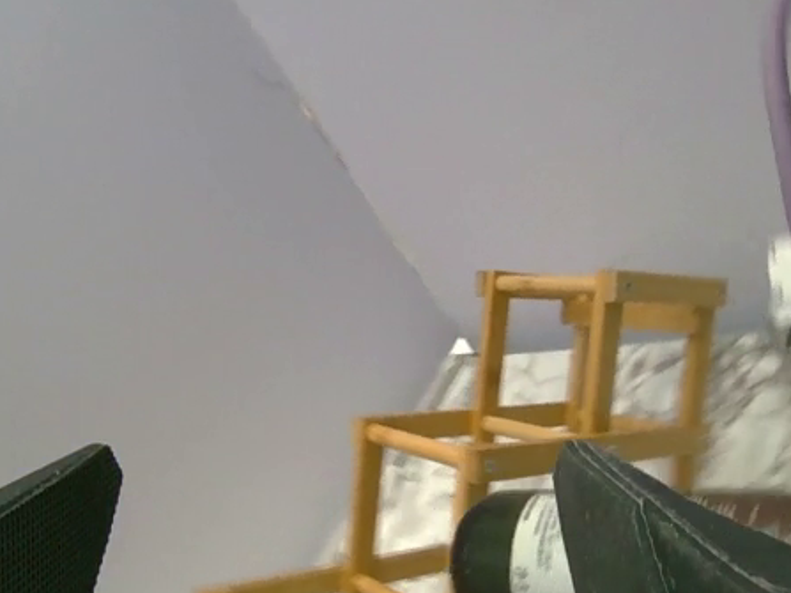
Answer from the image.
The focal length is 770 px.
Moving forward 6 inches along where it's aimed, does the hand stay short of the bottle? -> no
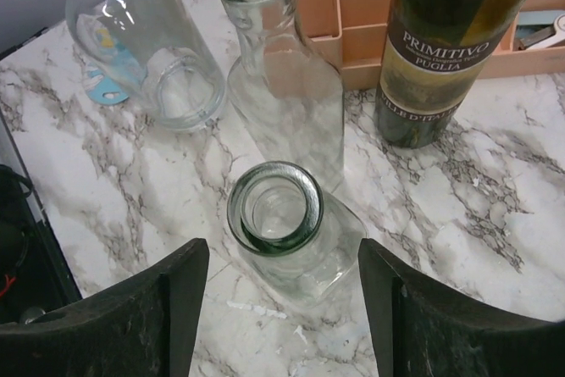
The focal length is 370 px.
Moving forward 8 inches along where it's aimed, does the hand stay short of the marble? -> no
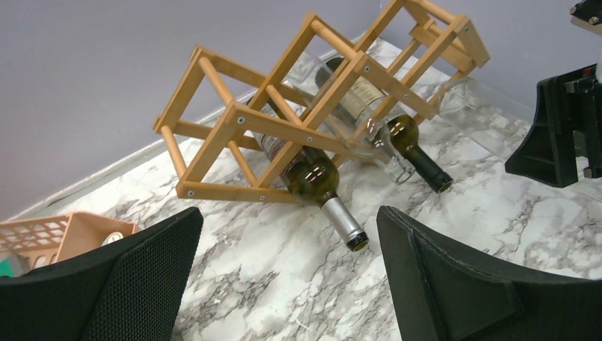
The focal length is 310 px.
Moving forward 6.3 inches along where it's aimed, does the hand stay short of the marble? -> no
